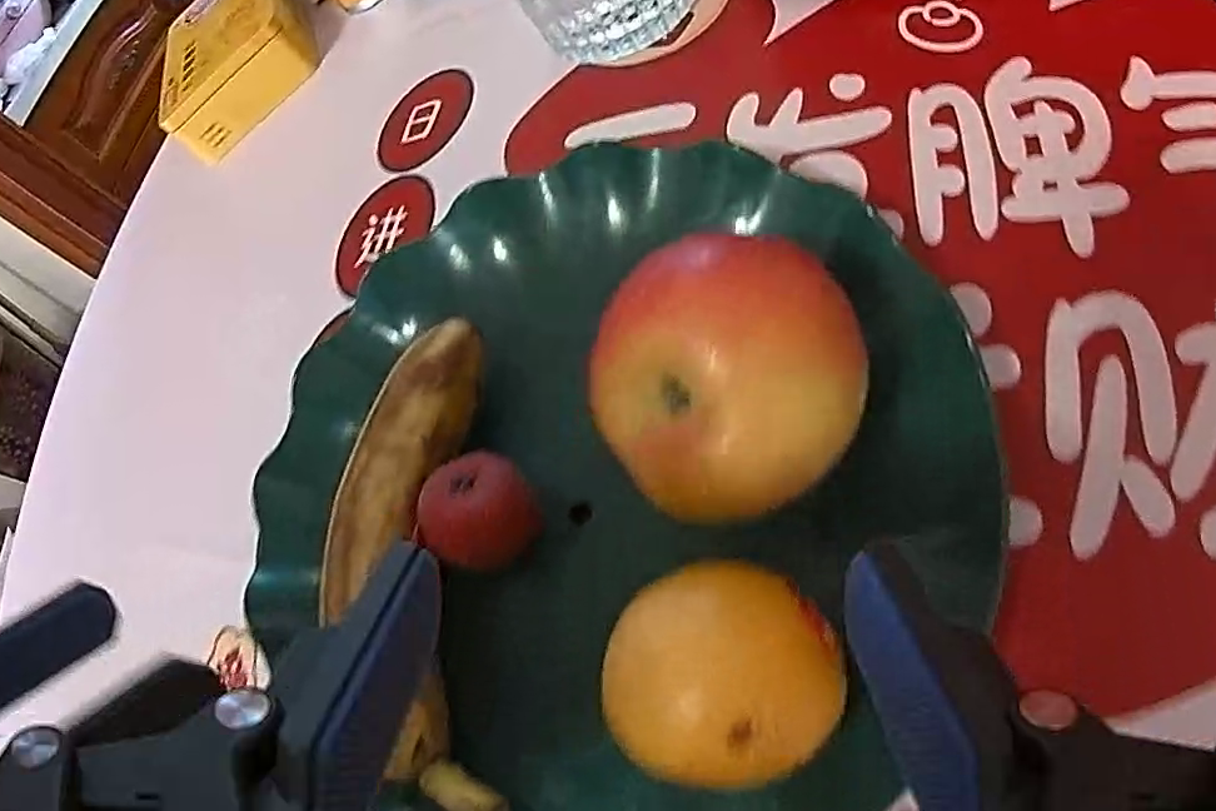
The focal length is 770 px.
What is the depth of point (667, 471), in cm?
17.0
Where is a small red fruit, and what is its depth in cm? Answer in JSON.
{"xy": [477, 511], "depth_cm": 20.4}
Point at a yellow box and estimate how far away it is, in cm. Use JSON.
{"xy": [239, 70], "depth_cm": 39.7}
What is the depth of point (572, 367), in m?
0.243
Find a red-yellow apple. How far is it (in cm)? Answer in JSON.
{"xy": [727, 376], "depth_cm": 16.5}
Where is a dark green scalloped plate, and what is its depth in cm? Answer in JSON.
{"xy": [548, 725], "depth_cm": 19.8}
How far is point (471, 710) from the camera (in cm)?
20.7
